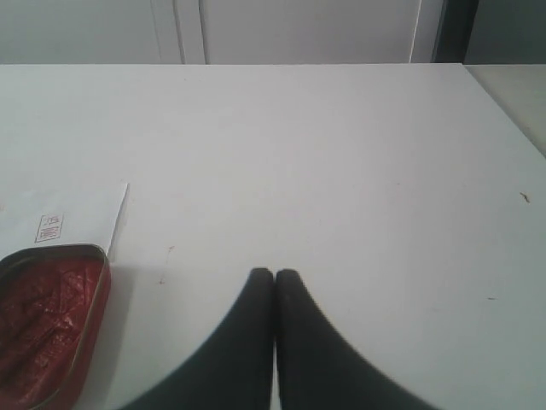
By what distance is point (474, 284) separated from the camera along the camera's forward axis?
1.034ft

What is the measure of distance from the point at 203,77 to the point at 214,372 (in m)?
0.610

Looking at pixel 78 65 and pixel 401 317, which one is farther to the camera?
pixel 78 65

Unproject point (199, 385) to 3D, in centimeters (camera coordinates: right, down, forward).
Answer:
(-1.1, 3.1, 6.6)

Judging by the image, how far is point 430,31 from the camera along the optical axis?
28.24 inches

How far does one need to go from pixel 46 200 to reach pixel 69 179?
0.111 feet

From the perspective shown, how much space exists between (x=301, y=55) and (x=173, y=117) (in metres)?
0.305

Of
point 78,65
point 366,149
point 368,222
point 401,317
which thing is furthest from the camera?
point 78,65

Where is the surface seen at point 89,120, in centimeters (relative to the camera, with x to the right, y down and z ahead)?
(-23.1, -8.2, 53.5)

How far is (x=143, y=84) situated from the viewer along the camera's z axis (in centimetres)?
62.1

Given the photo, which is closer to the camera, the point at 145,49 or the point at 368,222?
the point at 368,222

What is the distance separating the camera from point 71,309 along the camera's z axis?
0.997 feet

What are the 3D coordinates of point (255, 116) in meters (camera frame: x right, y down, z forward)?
(-0.020, -0.088, 0.534)

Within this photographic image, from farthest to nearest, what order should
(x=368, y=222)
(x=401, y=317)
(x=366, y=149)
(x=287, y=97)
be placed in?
(x=287, y=97) > (x=366, y=149) > (x=368, y=222) > (x=401, y=317)

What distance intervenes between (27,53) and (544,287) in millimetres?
826

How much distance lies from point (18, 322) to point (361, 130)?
15.13 inches

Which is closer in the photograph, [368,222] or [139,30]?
[368,222]

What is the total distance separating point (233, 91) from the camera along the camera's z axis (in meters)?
0.595

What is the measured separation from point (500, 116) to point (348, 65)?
0.785ft

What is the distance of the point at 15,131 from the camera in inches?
20.51

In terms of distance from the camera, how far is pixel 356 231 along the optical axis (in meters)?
0.364

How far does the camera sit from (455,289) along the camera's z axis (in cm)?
31.2

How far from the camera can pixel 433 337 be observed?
0.926ft
